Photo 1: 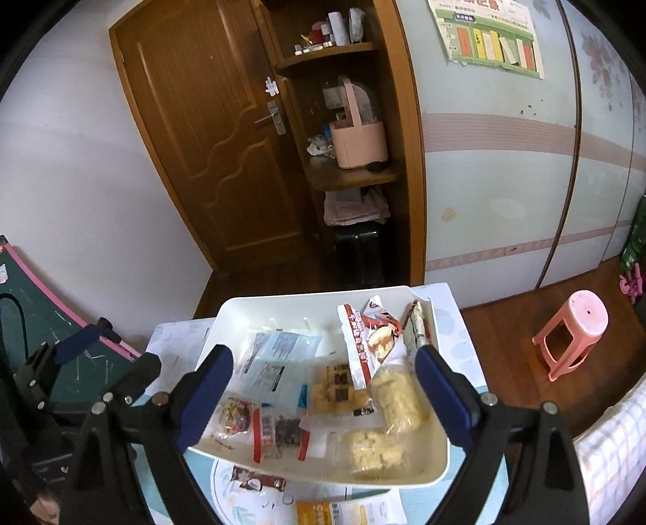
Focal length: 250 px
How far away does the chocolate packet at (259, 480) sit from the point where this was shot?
9.1 inches
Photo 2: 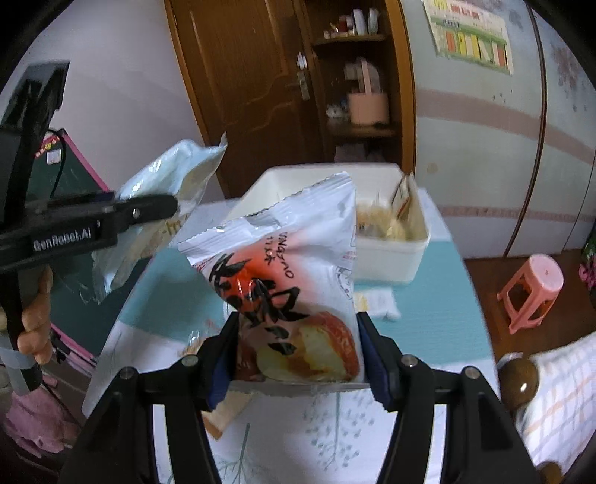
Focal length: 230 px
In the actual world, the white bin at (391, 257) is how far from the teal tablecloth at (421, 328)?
4.0 inches
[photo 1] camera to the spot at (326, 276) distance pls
57.9 inches
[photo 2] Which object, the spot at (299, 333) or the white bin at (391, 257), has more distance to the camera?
the white bin at (391, 257)
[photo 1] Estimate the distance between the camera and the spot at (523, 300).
39.0 inches
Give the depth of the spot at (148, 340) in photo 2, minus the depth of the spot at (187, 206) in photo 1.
-41.0 inches
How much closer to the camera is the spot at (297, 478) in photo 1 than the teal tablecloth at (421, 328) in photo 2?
3.1 inches
